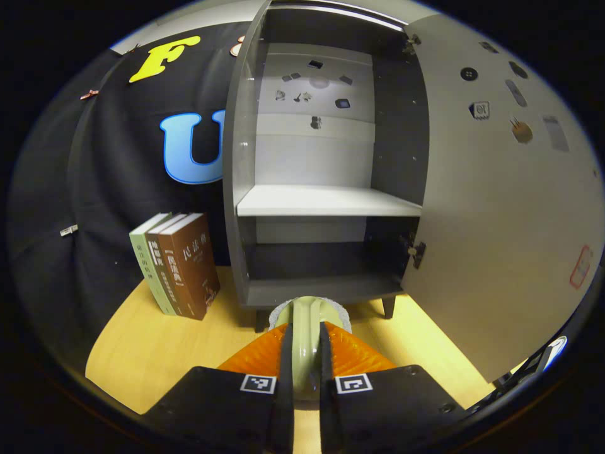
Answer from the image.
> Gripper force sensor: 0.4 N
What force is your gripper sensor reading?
My gripper force sensor reads 0.4 N.
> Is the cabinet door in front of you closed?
No, it's open.
> Along the viewing direction, how far away is the point at (253, 176)? Give it in cm. Digits only.
50.0
> does the camera sit more than 30 cm from the point at (184, 259)
(yes/no)
Yes
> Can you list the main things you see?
Open cabinet, books, letter decorations, dark cloth, table, gripper.
> what depth is the grey cabinet @ (306, 290) at
Give it in cm. Digits only.
39.0
> Estimate the distance that separates the grey cabinet @ (306, 290) and the point at (251, 243). Give it in cm. Digits only.
18.7
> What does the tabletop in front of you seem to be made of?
It seems to be made of light-coloured wood.
